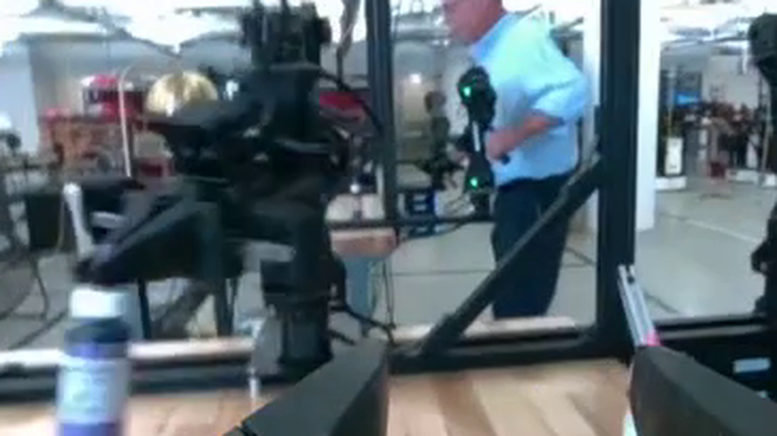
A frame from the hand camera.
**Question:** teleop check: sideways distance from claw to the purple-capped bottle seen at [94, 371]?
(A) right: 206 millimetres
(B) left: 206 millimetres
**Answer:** B

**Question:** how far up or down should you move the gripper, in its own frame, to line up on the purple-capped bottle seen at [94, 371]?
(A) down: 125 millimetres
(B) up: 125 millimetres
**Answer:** A

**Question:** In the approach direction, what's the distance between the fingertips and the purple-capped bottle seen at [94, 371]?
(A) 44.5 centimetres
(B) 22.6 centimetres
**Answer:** B

